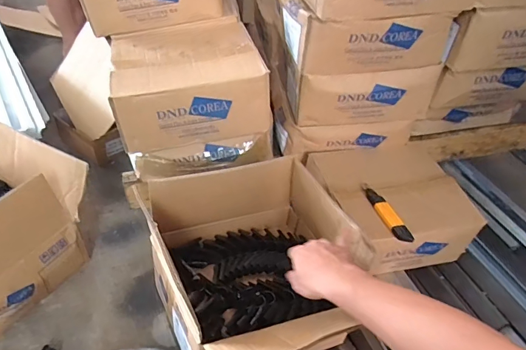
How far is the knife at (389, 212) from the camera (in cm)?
87.0
